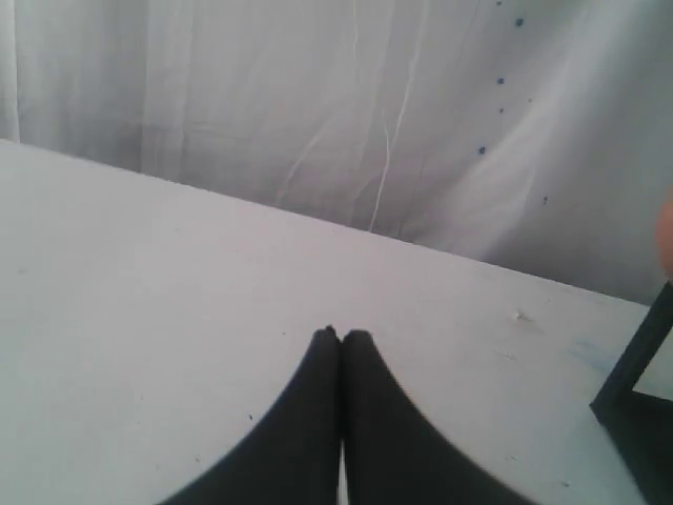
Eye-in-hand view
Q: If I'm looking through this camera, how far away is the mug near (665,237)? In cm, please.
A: It's about 35.0 cm away.
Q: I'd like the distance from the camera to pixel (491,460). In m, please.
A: Approximately 0.397 m.
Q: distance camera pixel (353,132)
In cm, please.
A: Depth: 78.0 cm.
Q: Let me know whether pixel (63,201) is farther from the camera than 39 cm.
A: yes
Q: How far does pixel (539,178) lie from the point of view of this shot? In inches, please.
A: It's 31.9 in away.
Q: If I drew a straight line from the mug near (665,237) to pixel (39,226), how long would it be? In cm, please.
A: ~56.2 cm
